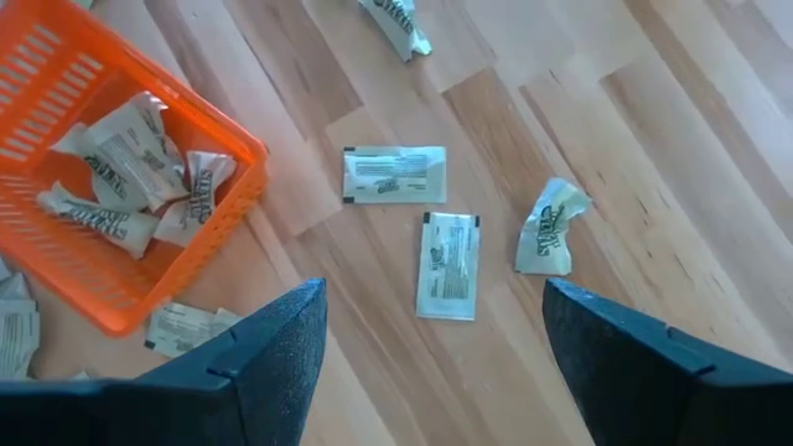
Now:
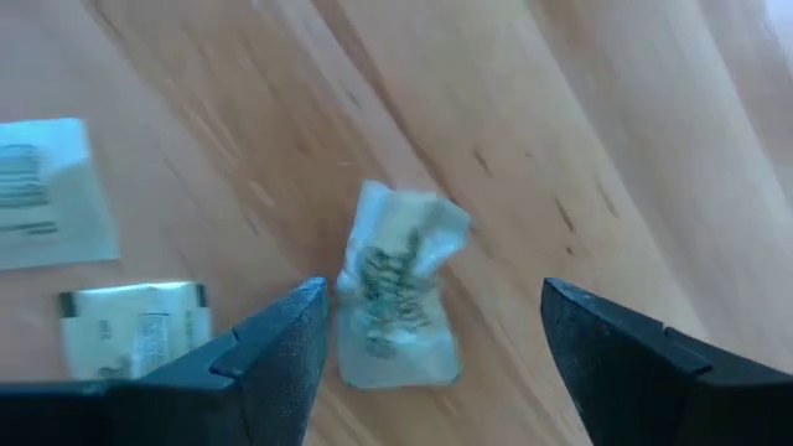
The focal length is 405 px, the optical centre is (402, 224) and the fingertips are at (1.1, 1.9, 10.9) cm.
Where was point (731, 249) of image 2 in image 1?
[742, 233]
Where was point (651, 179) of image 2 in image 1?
[689, 191]
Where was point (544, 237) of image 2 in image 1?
[631, 214]
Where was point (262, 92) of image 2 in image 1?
[510, 143]
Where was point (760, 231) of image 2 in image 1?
[759, 225]
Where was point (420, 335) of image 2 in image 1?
[558, 250]
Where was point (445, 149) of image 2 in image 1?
[584, 170]
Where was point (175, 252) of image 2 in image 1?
[466, 202]
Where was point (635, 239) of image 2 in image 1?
[682, 221]
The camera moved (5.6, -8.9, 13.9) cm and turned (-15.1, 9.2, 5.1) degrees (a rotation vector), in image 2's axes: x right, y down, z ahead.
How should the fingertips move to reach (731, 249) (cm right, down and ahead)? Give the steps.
Match in image 1: (742, 233)
Lens distortion: small
Without the rotation = (742, 233) rotated by (15.1, -9.2, -5.1) degrees = (648, 104)
Parallax in y = 104 − 249 = -145 px
Pixels from centre = 104 − 224 = -120 px
Depth = (focal length × move down − pixels from centre × move ahead) ÷ parallax = (405 × (-8.9) − (-120) × 13.9) ÷ (-145) = (-3604.5 − (-1668)) ÷ (-145) = -1936.5 ÷ (-145) = 13.4 cm
Right of the camera ≈ 11.1 cm
Down from the camera ≈ 0.8 cm
Offset = (right, down, depth) − fingertips = (11.1, 0.8, 13.4) − (1.1, 1.9, 10.9) = (10.0, -1.1, 2.5) cm
Between the fingers? no
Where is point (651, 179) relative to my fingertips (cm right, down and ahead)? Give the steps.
Match in image 1: (689, 191)
Lens distortion: small
Without the rotation = (689, 191) rotated by (15.1, -9.2, -5.1) degrees = (606, 65)
Parallax in y = 65 − 179 = -114 px
Pixels from centre = 65 − 224 = -159 px
Depth = (focal length × move down − pixels from centre × move ahead) ÷ parallax = (405 × (-8.9) − (-159) × 13.9) ÷ (-114) = (-3604.5 − (-2210.1)) ÷ (-114) = -1394.4 ÷ (-114) = 12.2 cm
Right of the camera = (x − centre x) × depth ÷ focal length = (651 − 402) × 12.2 ÷ 405 = 7.5 cm
Down from the camera = (y − centre y) × depth ÷ focal length = (179 − 224) × 12.2 ÷ 405 = -1.4 cm
Offset = (right, down, depth) − fingertips = (7.5, -1.4, 12.2) − (1.1, 1.9, 10.9) = (6.4, -3.3, 1.3) cm
Between the fingers? no
